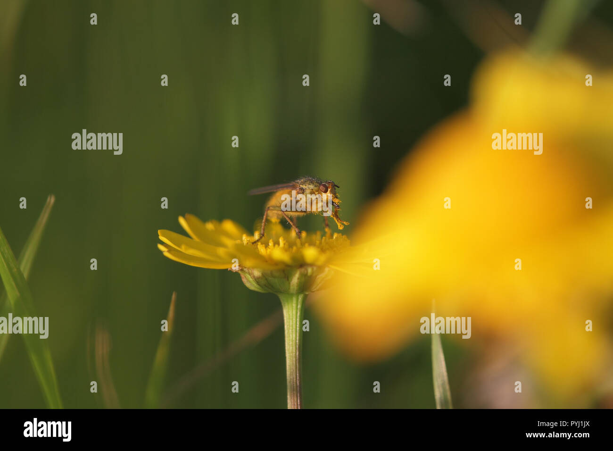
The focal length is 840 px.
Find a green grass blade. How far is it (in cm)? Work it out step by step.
Pixel: (161, 363)
Opposite edges: (149, 408), (175, 291)
Span in the image = sqrt((175 - 149)**2 + (408 - 291)**2) = 120 px
True span ~ 1.3 cm
Distance = focal length * true span / span in the image = 840 * 1.3 / 120 = 9.1 cm
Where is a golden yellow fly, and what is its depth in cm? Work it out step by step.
Pixel: (302, 202)
Opposite edges: (250, 195), (339, 200)
Span in the image = sqrt((339 - 250)**2 + (200 - 195)**2) = 89 px
True span ~ 1.0 cm
Distance = focal length * true span / span in the image = 840 * 1.0 / 89 = 9.4 cm
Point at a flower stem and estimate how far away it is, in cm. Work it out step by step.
Pixel: (294, 346)
Opposite edges: (292, 294), (294, 407)
Span in the image = sqrt((294 - 292)**2 + (407 - 294)**2) = 113 px
True span ~ 1.2 cm
Distance = focal length * true span / span in the image = 840 * 1.2 / 113 = 8.9 cm
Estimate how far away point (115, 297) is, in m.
0.130
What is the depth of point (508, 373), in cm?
12.7
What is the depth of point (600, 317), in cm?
12.5
